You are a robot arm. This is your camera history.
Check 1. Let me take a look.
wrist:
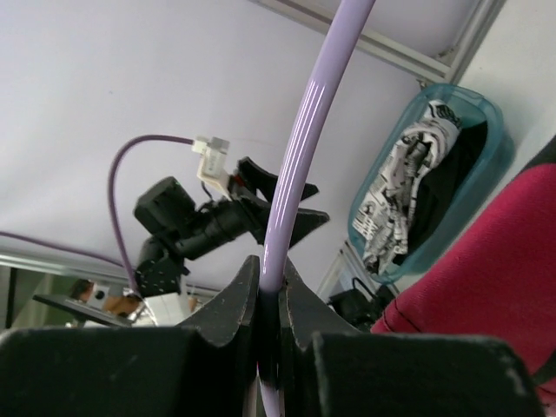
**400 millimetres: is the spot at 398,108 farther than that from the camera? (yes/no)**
Yes.

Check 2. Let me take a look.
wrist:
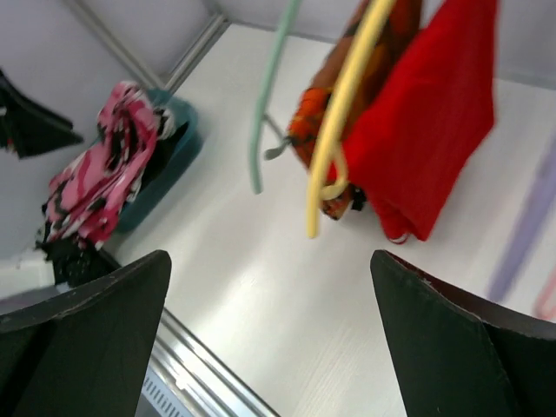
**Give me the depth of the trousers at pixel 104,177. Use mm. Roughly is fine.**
About 677 millimetres.

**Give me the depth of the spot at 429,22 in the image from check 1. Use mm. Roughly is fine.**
About 684 millimetres.

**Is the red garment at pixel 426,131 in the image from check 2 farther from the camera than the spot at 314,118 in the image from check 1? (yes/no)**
Yes.

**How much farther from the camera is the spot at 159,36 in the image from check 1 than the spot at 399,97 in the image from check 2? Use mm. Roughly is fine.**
324 millimetres.

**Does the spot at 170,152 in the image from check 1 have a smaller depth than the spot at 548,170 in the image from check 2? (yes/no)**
No.

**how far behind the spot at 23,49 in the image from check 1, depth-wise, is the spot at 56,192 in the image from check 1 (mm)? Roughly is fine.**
About 137 millimetres.

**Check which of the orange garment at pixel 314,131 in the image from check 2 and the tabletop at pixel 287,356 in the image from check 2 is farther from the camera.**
The tabletop.

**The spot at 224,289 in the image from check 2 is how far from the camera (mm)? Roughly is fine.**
About 643 millimetres.

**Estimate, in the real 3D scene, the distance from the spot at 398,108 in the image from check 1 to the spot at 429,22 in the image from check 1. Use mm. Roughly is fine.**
About 175 millimetres.

